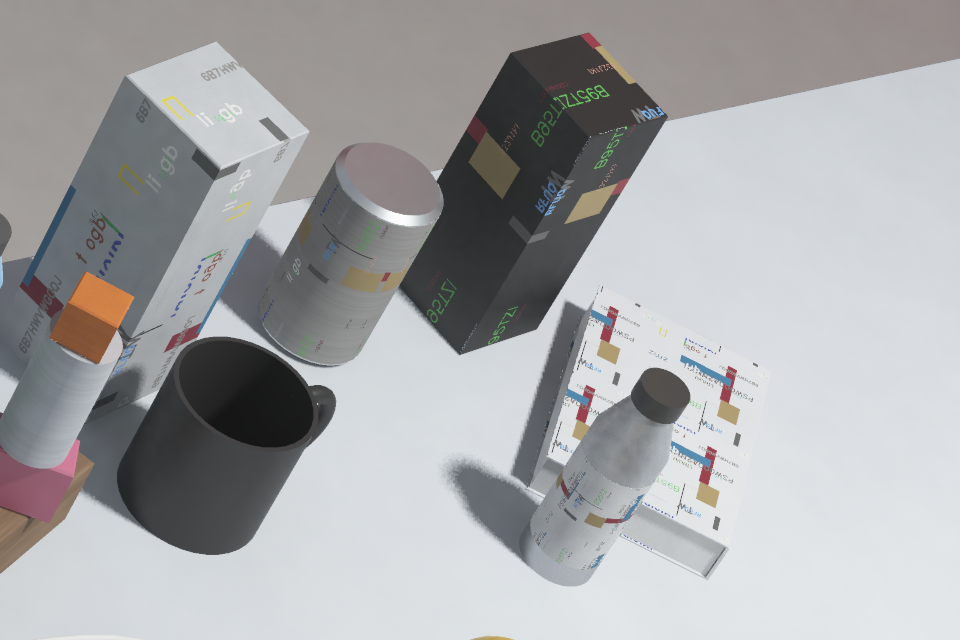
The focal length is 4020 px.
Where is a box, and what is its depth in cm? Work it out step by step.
Location: (529, 190)
Edge pixels: (438, 329), (608, 53)
Size in the image = √((608 - 438)² + (329 - 53)²) = 324 px
Actual size ≈ 19.4 cm
Distance from the camera = focal length × actual size / size in the image = 4020 × 19.4 / 324 = 240.7 cm
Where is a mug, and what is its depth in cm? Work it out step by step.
Location: (220, 444)
Edge pixels: (157, 537), (276, 354)
Size in the image = √((276 - 157)² + (537 - 354)²) = 218 px
Actual size ≈ 11.7 cm
Distance from the camera = focal length × actual size / size in the image = 4020 × 11.7 / 218 = 215.8 cm
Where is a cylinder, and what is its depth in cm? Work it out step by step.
Location: (53, 401)
Edge pixels: (23, 373), (91, 408)
Size in the image = √((91 - 23)² + (408 - 373)²) = 76 px
Actual size ≈ 3.8 cm
Distance from the camera = focal length × actual size / size in the image = 4020 × 3.8 / 76 = 201.0 cm
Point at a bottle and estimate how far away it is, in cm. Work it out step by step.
Location: (604, 481)
Edge pixels: (573, 452), (643, 498)
Size in the image = √((643 - 573)² + (498 - 452)²) = 84 px
Actual size ≈ 4.6 cm
Distance from the camera = focal length × actual size / size in the image = 4020 × 4.6 / 84 = 220.1 cm
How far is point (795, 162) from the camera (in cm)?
266.1
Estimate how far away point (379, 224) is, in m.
2.229
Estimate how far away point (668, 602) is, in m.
2.287
